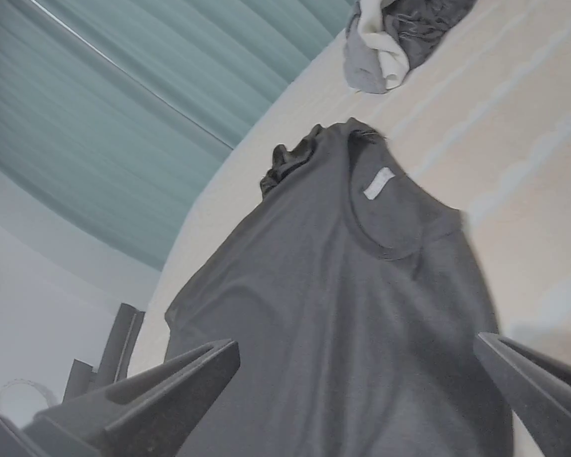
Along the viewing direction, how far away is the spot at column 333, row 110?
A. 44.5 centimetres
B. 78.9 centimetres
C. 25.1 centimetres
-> A.
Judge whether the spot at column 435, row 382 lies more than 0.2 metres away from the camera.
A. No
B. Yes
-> A.
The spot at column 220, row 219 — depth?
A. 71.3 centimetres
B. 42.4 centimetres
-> A.
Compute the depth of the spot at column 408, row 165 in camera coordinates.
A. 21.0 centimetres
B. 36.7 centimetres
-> A.
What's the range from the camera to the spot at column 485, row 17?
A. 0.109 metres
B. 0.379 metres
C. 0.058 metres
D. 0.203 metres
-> D.
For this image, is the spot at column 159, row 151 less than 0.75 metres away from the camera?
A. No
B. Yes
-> A.
